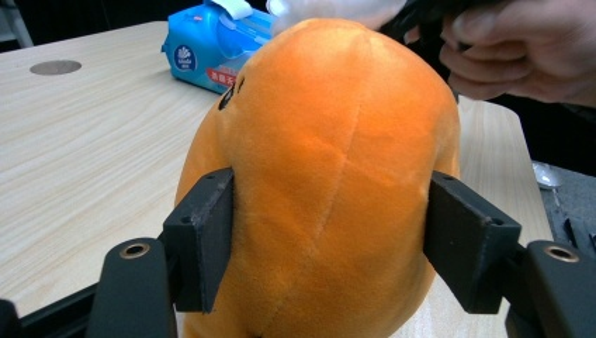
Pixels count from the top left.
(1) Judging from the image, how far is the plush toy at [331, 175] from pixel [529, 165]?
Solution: roughly 303 mm
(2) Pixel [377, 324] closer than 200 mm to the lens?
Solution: yes
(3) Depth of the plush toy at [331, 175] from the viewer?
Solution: roughly 77 mm
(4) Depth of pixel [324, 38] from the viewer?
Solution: roughly 84 mm
